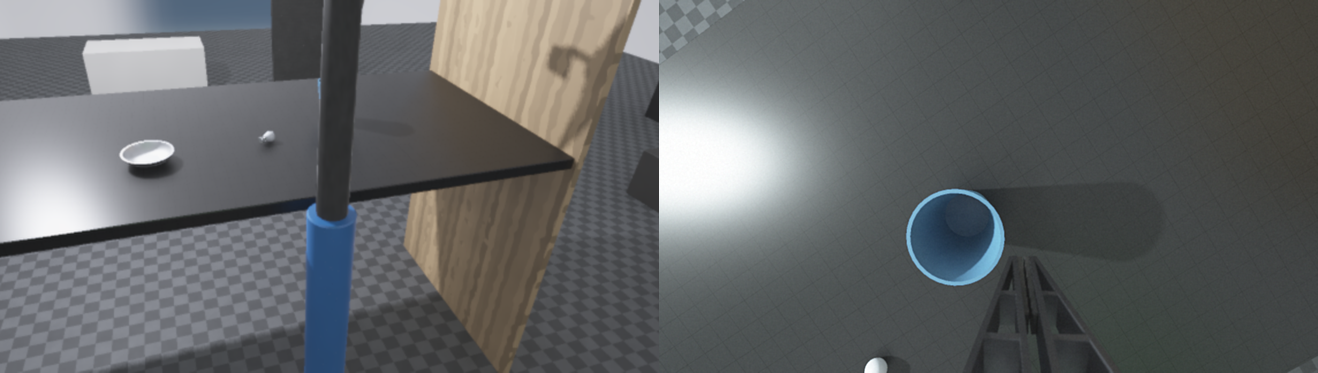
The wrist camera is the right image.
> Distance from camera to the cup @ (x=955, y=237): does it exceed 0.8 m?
no
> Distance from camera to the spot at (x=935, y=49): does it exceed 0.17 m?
yes
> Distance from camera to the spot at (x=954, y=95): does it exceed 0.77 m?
no
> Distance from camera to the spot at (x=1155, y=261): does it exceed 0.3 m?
yes
